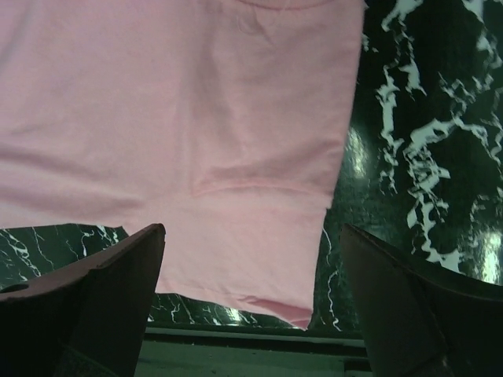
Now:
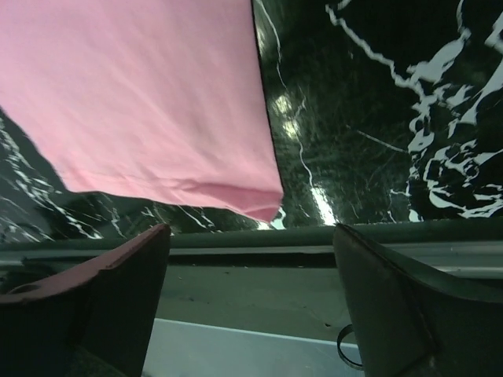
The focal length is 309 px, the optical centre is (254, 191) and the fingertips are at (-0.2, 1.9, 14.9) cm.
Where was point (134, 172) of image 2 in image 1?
[214, 287]
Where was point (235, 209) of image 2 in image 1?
[282, 318]
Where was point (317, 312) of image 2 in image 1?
out of view
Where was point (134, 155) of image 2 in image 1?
[218, 278]
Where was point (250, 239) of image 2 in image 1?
[278, 331]
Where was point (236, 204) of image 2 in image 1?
[283, 315]
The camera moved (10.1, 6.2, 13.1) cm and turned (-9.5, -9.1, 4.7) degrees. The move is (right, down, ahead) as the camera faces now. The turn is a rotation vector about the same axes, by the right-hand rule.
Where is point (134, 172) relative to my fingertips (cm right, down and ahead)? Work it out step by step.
In image 1: (214, 287)
Lens distortion: small
Corrected for the turn = (214, 287) rotated by (9.5, 9.1, -4.7) degrees = (270, 233)
Parallax in x = 270 − 134 = 136 px
Pixels from centre = 270 − 254 = 16 px
Depth = (focal length × move right − pixels from centre × move ahead) ÷ parallax = (309 × 10.1 − 16 × 13.1) ÷ 136 = (3120.9 − 209.6) ÷ 136 = 2911.3 ÷ 136 = 21.4 cm
Right of the camera = (x − centre x) × depth ÷ focal length = (134 − 254) × 21.4 ÷ 309 = -8.3 cm
Down from the camera = (y − centre y) × depth ÷ focal length = (172 − 191) × 21.4 ÷ 309 = -1.3 cm
From the fingertips = (right, down, depth) − fingertips = (-8.3, -1.3, 21.4) − (-0.2, 1.9, 14.9) = (-8.1, -3.2, 6.5) cm
Between the fingers? no
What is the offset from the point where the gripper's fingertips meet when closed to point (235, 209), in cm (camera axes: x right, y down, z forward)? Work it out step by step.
In image 1: (282, 318)
Lens distortion: small
Corrected for the turn = (282, 318) rotated by (9.5, 9.1, -4.7) degrees = (338, 260)
Parallax in x = 338 − 235 = 103 px
Pixels from centre = 338 − 254 = 84 px
Depth = (focal length × move right − pixels from centre × move ahead) ÷ parallax = (309 × 10.1 − 84 × 13.1) ÷ 103 = (3120.9 − 1100.4) ÷ 103 = 2020.5 ÷ 103 = 19.6 cm
Right of the camera = (x − centre x) × depth ÷ focal length = (235 − 254) × 19.6 ÷ 309 = -1.2 cm
Down from the camera = (y − centre y) × depth ÷ focal length = (209 − 191) × 19.6 ÷ 309 = 1.1 cm
From the fingertips = (right, down, depth) − fingertips = (-1.2, 1.1, 19.6) − (-0.2, 1.9, 14.9) = (-1.0, -0.8, 4.7) cm
Between the fingers? no
